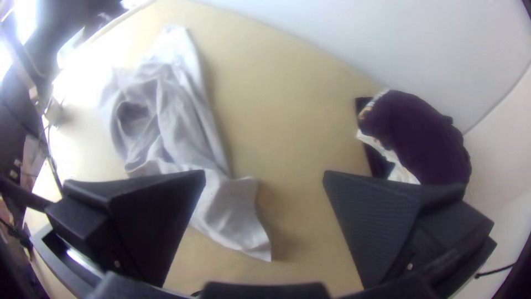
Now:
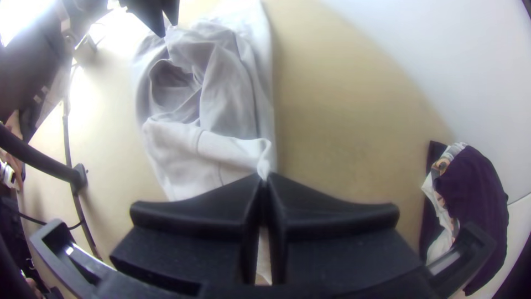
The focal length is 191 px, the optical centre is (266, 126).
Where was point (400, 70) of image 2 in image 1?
[316, 50]
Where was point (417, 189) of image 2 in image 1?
[354, 139]
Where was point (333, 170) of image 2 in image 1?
[269, 144]
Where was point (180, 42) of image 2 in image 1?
[131, 84]
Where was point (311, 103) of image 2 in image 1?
[240, 101]
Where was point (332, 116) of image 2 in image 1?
[259, 105]
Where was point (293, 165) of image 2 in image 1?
[237, 149]
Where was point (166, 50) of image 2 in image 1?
[122, 93]
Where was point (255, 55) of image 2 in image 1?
[189, 77]
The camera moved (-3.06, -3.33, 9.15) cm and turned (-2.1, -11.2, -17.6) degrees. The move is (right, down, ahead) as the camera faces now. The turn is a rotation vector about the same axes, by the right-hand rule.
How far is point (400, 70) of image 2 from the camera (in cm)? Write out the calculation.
Same point in image 1: (316, 50)
Lens distortion: too large to triangulate
Estimated depth: about 39.0 cm
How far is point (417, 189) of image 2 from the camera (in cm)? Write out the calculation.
Same point in image 1: (354, 139)
Lens distortion: too large to triangulate
Estimated depth: about 25.5 cm
